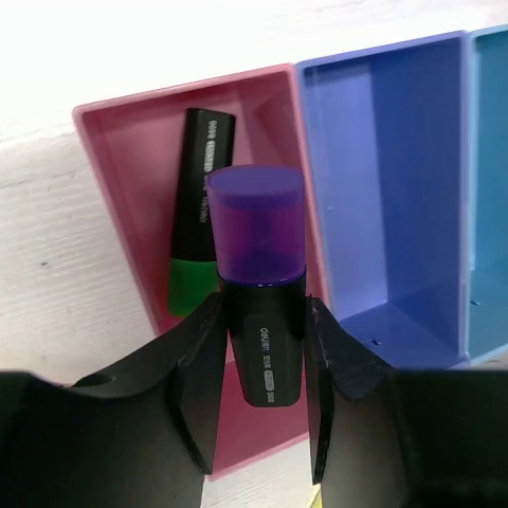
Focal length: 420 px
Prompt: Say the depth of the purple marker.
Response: About 10.7cm

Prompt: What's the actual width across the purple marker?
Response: About 2.6cm

